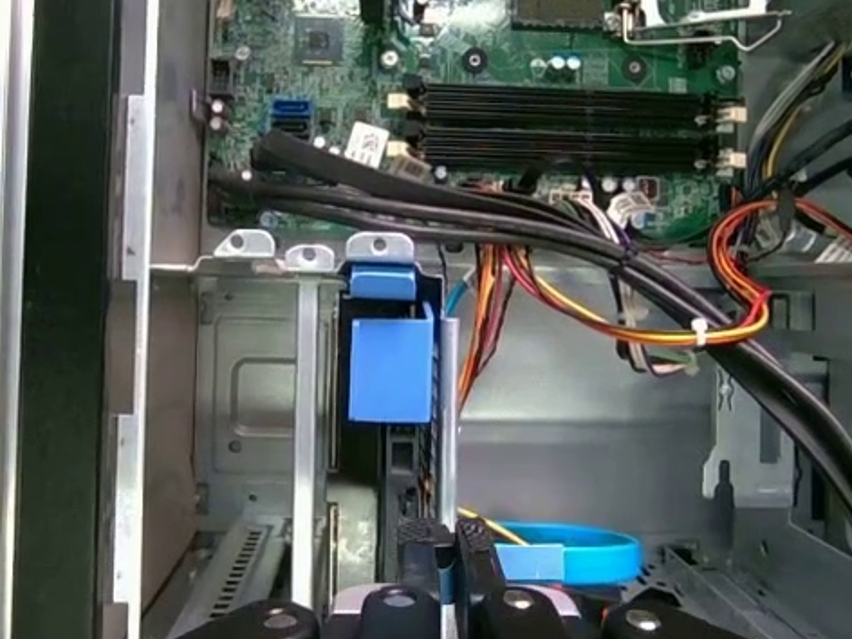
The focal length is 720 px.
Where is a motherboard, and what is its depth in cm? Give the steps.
Position in the image: (549, 24)
Endpoints: (212, 14), (714, 32)
Apparent span = √((714 − 212)² + (32 − 14)²) = 502 px
Physical span ≈ 22.8 cm
Depth = focal length × physical span / apparent span = 720 × 22.8 / 502 = 32.7 cm
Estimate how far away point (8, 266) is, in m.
0.333
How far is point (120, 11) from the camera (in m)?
0.168
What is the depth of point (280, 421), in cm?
33.2
